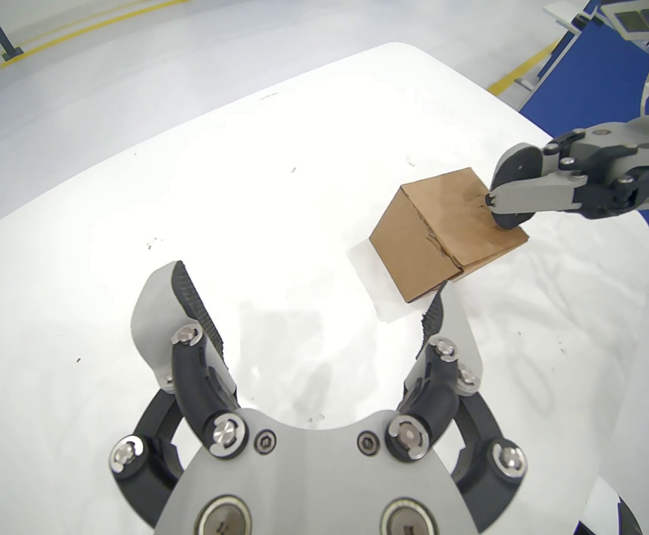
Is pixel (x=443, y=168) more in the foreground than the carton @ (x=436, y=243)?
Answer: no
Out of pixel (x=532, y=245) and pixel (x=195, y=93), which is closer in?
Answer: pixel (x=532, y=245)
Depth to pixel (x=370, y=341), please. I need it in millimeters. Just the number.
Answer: 218
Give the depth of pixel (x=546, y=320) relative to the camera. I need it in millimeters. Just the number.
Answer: 253
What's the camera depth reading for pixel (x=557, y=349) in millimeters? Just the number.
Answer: 240
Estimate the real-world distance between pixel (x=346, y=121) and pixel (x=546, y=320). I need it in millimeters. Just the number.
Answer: 351
